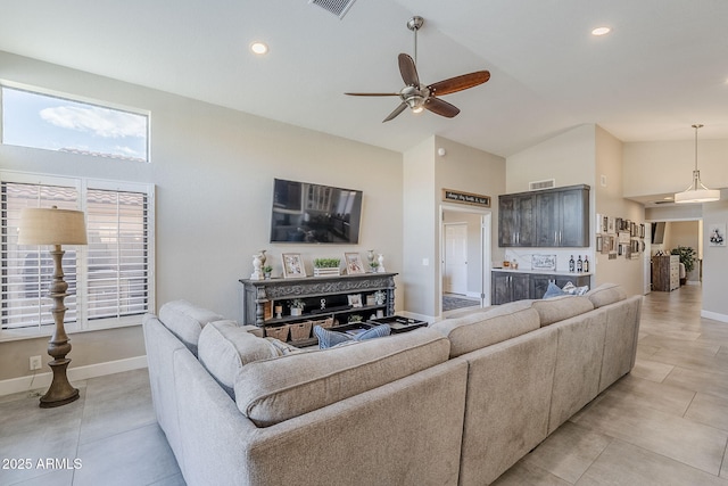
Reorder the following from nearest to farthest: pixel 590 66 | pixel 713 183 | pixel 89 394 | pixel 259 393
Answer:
pixel 259 393, pixel 89 394, pixel 590 66, pixel 713 183

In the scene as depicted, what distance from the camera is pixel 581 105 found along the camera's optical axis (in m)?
5.10

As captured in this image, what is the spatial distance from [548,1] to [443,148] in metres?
2.97

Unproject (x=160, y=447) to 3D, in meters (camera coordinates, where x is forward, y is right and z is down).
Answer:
(2.30, -1.38, 1.39)

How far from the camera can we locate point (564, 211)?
6.11m

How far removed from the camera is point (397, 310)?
612cm

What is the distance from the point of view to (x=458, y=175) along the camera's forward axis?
6211 mm

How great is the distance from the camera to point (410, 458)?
136cm

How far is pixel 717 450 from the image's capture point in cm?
221

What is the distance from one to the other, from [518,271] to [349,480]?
6.07 m

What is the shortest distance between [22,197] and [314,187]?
3107 millimetres

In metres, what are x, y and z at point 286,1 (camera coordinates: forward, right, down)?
(2.86, -0.66, -2.04)

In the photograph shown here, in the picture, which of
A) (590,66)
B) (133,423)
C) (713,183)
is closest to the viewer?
(133,423)

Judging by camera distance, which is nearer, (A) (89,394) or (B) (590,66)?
(A) (89,394)

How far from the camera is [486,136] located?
6051 mm

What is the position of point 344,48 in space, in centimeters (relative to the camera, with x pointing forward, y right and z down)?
(349, -21, -201)

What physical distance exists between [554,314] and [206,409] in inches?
89.1

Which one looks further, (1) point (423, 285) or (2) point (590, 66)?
(1) point (423, 285)

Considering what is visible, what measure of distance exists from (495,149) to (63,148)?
6.63 metres

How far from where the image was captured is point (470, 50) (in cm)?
381

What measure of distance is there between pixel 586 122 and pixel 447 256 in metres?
4.62

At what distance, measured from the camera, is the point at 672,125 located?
557cm
